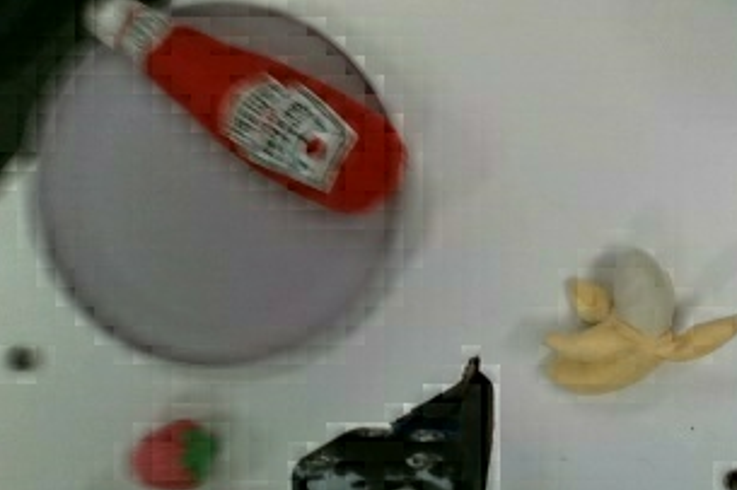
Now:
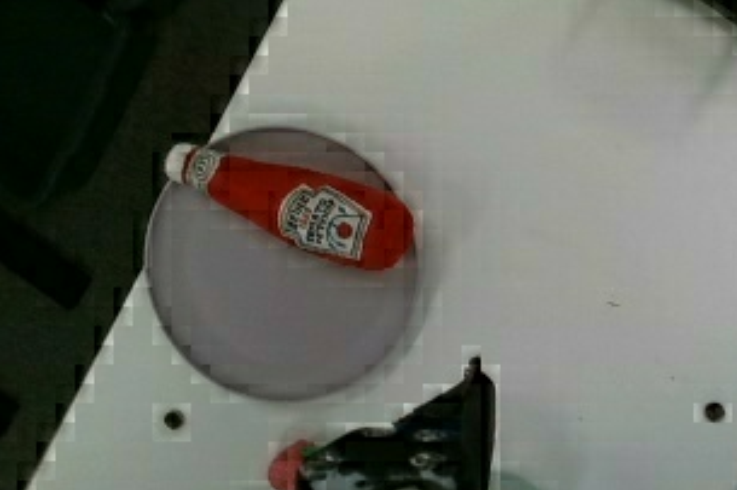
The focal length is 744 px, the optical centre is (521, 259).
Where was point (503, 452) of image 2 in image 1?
hidden
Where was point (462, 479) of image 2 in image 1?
on the gripper
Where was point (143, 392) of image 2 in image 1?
out of view
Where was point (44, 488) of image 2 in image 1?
out of view
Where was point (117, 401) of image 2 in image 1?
out of view
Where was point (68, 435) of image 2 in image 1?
out of view
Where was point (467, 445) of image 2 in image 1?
on the gripper
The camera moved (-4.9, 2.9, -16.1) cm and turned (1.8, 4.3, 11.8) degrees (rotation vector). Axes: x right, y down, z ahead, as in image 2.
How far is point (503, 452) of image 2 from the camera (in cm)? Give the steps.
Same point in image 1: hidden, so can't triangulate
Depth: about 61.4 cm
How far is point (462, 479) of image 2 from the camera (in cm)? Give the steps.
Same point in image 1: it moves with the camera, so can't triangulate
Depth: about 11.2 cm
